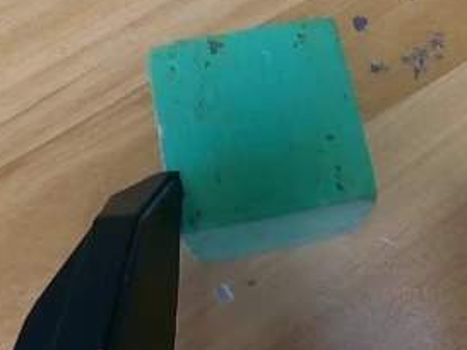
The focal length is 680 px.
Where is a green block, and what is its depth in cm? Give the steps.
Position in the image: (262, 134)
Opposite edges: (161, 158), (361, 118)
Size in pixels = √((361 - 161)² + (158 - 118)²) = 204 px
True size ≈ 4.0 cm
Distance from the camera = focal length × true size / size in pixels = 680 × 4.0 / 204 = 13.3 cm
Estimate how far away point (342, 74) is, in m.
0.138
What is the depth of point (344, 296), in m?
0.162
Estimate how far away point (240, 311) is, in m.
0.160
